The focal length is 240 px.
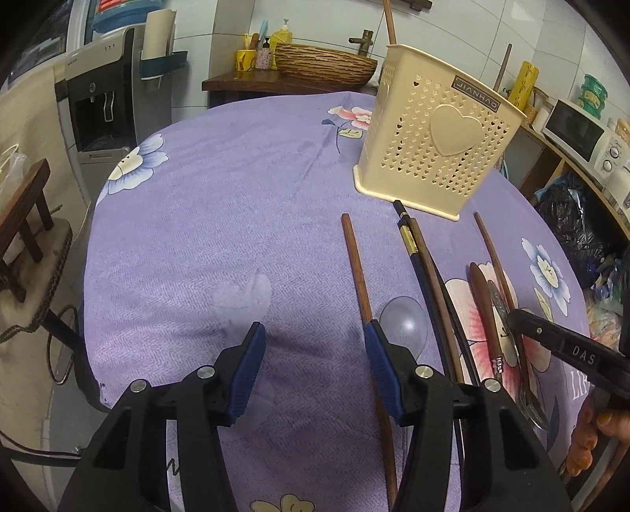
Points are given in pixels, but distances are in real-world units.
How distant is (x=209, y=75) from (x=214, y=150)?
69.6 cm

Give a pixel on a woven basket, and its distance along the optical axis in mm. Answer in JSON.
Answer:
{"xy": [323, 63], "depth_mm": 564}

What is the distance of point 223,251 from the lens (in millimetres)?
159

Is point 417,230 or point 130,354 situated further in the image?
point 417,230

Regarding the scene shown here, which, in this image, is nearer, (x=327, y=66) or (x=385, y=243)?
(x=385, y=243)

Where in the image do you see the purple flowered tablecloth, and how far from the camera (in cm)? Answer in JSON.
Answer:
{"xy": [221, 221], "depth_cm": 17.6}

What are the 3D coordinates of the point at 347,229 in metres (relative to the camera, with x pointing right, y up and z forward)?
(0.025, 0.027, 0.191)

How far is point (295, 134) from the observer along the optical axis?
0.298 m

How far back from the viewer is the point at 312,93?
61.6 cm

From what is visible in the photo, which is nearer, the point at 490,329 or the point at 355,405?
the point at 355,405

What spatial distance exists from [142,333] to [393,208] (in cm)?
23.8

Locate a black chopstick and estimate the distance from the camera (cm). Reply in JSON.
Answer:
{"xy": [410, 244], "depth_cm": 19.4}

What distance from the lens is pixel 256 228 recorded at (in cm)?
17.8

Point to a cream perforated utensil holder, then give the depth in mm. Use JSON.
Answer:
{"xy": [441, 138], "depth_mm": 173}

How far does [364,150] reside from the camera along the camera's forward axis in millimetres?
233

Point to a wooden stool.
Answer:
(24,221)

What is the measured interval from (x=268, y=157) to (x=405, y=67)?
6.72 inches

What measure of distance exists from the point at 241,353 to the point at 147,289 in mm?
93

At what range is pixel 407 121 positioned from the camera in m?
0.169

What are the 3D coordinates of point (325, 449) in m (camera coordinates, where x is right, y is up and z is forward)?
(0.005, -0.093, 0.095)

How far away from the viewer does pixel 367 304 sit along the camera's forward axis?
15.2 cm

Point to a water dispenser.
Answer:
(106, 106)

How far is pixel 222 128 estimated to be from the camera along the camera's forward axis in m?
0.278
